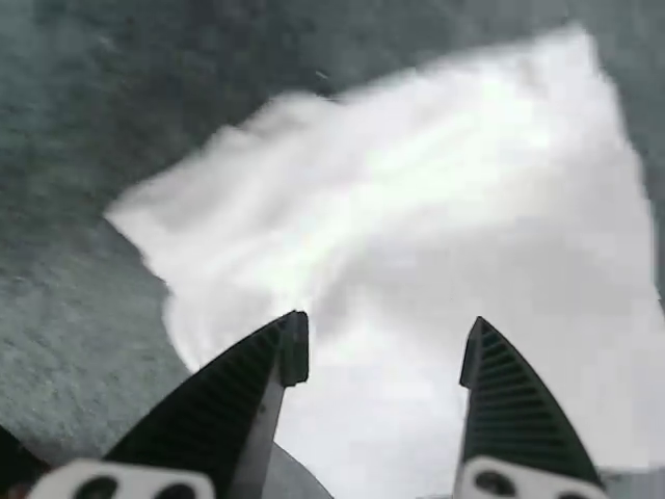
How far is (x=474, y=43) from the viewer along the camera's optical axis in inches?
5.48

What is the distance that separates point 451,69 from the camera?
0.469ft

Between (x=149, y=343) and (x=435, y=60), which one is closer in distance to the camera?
(x=435, y=60)

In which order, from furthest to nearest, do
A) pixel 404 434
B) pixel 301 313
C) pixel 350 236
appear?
pixel 404 434 > pixel 350 236 > pixel 301 313

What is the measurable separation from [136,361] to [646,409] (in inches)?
8.92

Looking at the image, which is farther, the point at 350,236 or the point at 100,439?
the point at 100,439

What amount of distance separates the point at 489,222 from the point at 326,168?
6.1 centimetres

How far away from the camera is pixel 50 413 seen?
0.736ft

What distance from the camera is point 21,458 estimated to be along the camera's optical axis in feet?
0.79

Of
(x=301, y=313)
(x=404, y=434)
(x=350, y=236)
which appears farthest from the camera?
(x=404, y=434)

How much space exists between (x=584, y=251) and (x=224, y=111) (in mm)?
135

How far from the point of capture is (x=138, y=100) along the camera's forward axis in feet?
0.49

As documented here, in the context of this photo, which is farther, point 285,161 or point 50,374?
point 50,374

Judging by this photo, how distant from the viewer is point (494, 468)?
73 mm

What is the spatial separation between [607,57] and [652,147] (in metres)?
0.04

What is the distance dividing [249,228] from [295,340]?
0.212ft

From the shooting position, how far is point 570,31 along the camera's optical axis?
0.14 m

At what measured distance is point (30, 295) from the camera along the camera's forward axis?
0.19 m

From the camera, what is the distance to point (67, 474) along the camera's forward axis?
70 mm

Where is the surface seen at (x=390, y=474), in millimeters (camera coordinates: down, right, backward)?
(116, 32, -240)

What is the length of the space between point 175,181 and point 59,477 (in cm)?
11.2

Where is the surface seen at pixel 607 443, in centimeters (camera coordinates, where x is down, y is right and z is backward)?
(9.4, 13.2, -22.3)

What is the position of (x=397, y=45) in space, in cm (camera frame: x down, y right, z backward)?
(-5.9, 2.1, -14.1)
